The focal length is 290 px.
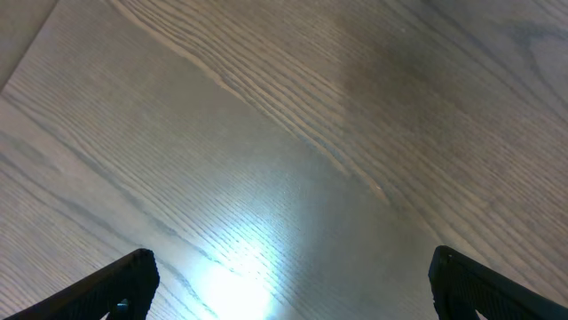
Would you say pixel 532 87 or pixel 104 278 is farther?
pixel 532 87

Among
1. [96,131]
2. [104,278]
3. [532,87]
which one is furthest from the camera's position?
[96,131]

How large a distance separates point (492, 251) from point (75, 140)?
0.555 m

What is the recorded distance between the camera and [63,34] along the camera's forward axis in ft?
1.290

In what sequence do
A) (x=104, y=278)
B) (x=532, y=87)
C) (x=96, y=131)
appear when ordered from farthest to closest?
(x=96, y=131) > (x=532, y=87) > (x=104, y=278)

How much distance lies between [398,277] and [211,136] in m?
0.294

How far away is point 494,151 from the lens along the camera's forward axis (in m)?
0.341

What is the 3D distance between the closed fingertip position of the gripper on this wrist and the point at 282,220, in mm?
274

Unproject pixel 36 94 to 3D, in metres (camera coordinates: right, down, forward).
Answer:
(-0.348, -0.092, 0.397)

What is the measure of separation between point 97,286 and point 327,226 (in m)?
0.310

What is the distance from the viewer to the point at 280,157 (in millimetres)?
365

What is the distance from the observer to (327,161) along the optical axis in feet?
1.181

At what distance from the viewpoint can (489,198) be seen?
1.122 feet

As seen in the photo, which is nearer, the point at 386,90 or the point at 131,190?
the point at 386,90

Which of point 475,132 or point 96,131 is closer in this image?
point 475,132

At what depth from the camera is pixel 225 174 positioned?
0.372 metres

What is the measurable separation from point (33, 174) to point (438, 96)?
550mm

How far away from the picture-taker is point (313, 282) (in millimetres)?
363

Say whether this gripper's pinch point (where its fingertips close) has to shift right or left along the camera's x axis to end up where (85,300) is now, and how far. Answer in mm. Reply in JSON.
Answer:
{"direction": "left", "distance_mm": 46}

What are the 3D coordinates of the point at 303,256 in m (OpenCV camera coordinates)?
(0.022, 0.120, 0.363)

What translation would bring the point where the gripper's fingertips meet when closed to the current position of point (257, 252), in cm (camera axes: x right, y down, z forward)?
(-3.6, 8.4, 27.4)

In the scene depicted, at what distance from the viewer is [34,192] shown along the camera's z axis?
39.8cm

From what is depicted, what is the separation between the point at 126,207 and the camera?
1.264 ft

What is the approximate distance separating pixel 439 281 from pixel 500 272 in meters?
0.343

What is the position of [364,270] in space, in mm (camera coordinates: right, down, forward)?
(97, 136, 356)

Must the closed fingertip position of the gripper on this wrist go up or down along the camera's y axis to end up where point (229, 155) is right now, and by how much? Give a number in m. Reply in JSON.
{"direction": "up", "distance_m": 0.041}

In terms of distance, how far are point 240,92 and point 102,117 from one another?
0.635 ft
